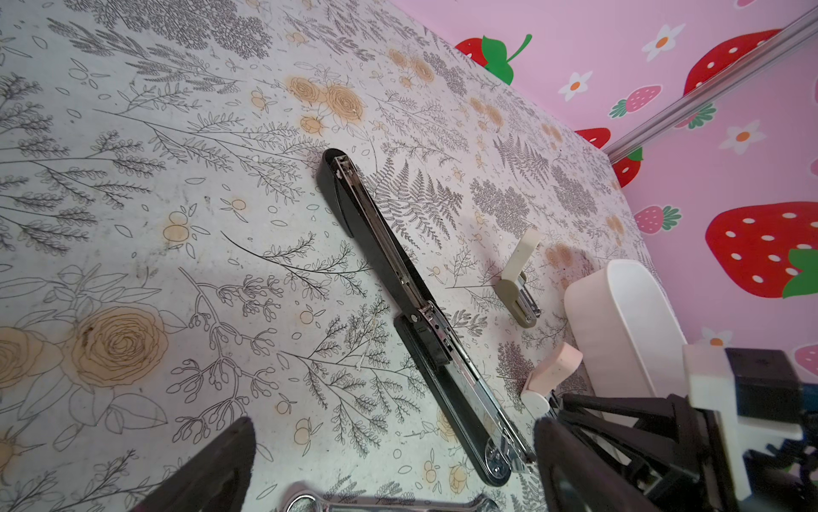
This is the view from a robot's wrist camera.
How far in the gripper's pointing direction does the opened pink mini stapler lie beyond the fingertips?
About 12.3 centimeters
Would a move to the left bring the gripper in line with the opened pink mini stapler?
No
